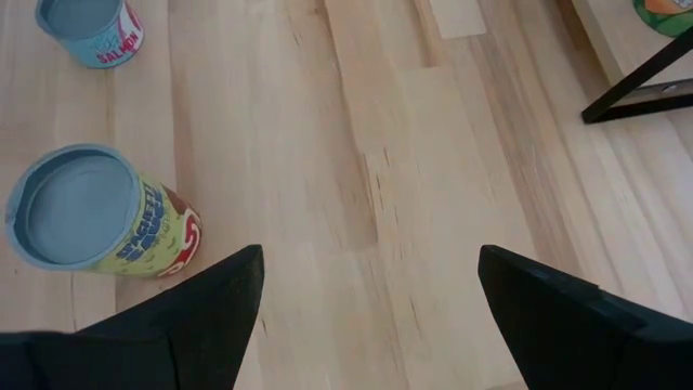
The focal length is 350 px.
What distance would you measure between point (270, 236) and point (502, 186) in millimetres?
178

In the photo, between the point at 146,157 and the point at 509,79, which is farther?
the point at 509,79

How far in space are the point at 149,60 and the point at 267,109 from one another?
0.370 feet

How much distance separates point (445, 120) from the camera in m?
0.28

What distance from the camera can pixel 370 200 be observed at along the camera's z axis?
0.26 m

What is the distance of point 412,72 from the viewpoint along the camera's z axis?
29.2 cm

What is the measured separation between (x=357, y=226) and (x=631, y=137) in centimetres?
23.4

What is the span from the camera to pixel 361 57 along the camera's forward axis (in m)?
0.30

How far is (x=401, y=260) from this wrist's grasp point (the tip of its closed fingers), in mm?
144

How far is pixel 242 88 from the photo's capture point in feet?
0.94

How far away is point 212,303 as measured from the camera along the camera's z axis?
0.07m

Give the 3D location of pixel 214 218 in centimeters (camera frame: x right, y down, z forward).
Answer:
(-9.5, 1.5, 25.4)

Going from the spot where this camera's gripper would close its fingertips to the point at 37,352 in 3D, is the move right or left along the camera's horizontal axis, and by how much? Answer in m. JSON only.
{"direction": "left", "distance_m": 0.042}

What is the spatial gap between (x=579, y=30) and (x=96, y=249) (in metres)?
0.40

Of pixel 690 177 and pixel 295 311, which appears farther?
pixel 690 177

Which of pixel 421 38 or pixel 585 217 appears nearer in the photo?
pixel 585 217

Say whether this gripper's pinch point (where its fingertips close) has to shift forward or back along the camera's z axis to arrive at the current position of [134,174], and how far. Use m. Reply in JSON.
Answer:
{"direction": "forward", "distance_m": 0.065}

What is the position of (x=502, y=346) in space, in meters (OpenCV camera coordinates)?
(0.106, 0.099, 0.233)

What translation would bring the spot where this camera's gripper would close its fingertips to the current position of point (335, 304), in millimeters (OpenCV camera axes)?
(-17, 55, 129)

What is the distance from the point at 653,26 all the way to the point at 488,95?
0.12 meters

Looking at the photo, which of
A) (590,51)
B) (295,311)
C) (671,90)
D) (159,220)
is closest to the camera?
(159,220)

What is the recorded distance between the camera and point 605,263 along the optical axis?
9.83 inches

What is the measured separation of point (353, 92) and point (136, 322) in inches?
10.00

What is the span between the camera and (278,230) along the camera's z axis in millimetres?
252

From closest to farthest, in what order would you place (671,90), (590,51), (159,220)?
1. (159,220)
2. (671,90)
3. (590,51)

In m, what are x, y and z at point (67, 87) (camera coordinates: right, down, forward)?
(-0.227, -0.090, 0.283)

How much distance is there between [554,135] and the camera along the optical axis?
27.8 centimetres
